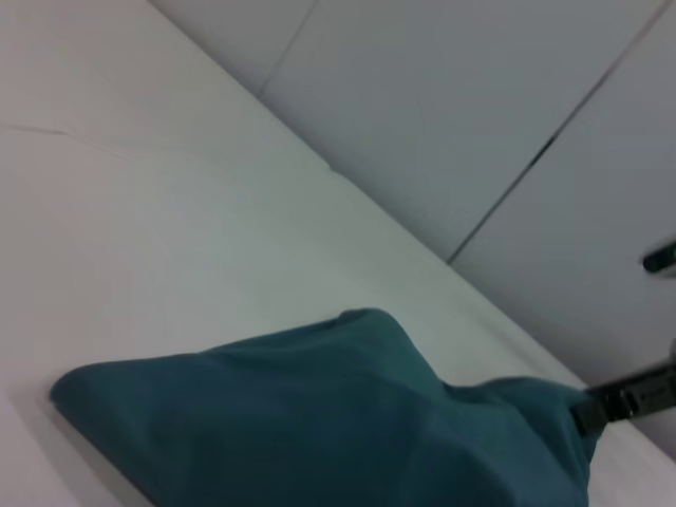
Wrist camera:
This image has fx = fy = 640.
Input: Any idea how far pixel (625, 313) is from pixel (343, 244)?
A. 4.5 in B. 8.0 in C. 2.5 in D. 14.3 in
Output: D
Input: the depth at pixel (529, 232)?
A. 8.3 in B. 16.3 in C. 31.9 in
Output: C
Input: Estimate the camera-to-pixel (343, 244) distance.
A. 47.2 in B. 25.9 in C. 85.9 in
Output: B
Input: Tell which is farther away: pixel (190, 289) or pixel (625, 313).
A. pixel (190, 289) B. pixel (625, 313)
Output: B
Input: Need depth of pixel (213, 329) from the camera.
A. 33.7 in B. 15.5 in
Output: B
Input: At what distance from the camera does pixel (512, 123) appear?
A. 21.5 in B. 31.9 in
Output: B
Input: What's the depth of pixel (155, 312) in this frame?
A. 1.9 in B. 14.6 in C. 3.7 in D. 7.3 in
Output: B
